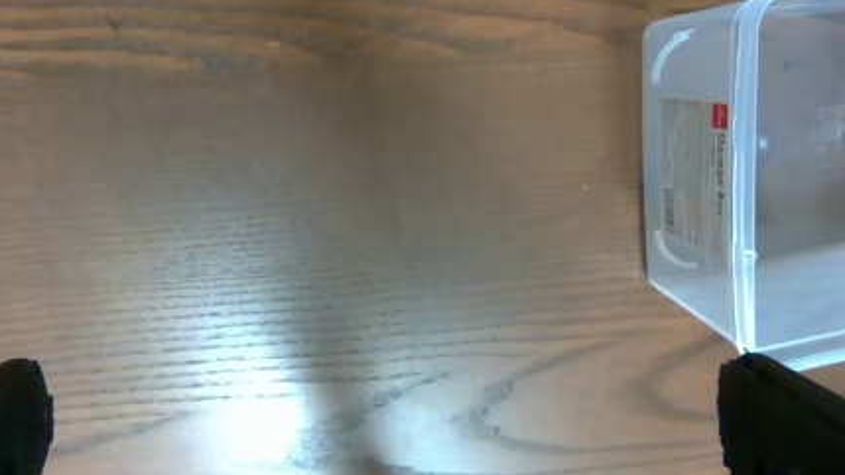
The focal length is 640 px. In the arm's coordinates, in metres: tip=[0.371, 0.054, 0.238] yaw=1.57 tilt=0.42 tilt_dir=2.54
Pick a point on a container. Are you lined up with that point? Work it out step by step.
Container: pixel (842, 89)
Going straight down, the gripper lands at: (291, 173)
Error right in the picture ≈ 0.353 m
Error up in the picture ≈ 0.048 m
Picture right, in the arm's axes = (cos(yaw), sin(yaw)) = (cos(1.57), sin(1.57)) = (0.001, 1.000)
Picture up, in the arm's axes = (-sin(yaw), cos(yaw)) = (-1.000, 0.001)
Move = error right × picture right + error up × picture up = 0.353 × (0.001, 1.000) + 0.048 × (-1.000, 0.001) = (-0.048, 0.353) m
Target = tip + move = (0.371, 0.054) + (-0.048, 0.353) = (0.323, 0.407) m
Length of the move = √((-0.048)² + 0.353²) = 0.356 m
Lined up (within 0.02 m)? 0.356 ≥ 0.02, so no
